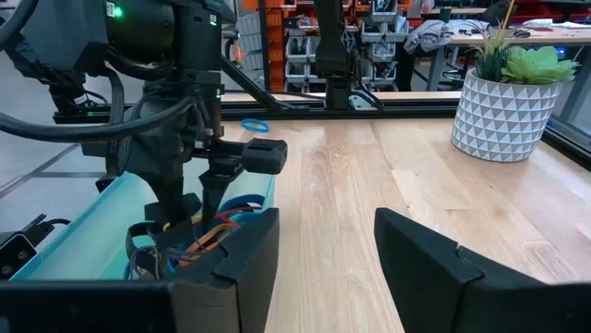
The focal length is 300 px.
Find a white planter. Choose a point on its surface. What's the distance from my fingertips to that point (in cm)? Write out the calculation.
Where the fingertips would meet: at (326, 219), depth ≈ 10.9 cm
White planter: at (503, 112), depth ≈ 44.4 cm
Ahead = object depth - fingertip depth = 44.4 - 10.9 = 33.5 cm
Right of the fingertips ≈ 29.8 cm
Down from the fingertips ≈ -10.2 cm
Total distance = sqrt(ahead^2 + right^2 + down^2) = sqrt(33.5^2 + 29.8^2 + (-10.2)^2) = 46.0 cm
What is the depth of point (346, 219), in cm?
37.6
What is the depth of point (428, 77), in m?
2.341
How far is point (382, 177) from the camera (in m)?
0.455
